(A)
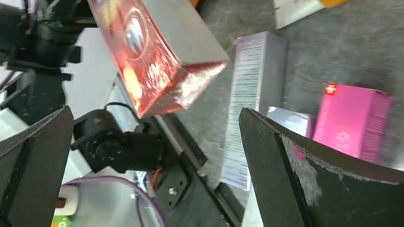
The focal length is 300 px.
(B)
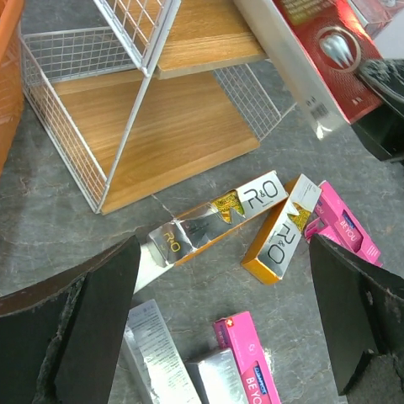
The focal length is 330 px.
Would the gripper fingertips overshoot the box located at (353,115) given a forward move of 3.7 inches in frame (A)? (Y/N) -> Y
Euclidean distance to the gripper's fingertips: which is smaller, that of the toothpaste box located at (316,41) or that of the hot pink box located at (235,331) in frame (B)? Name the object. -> the toothpaste box
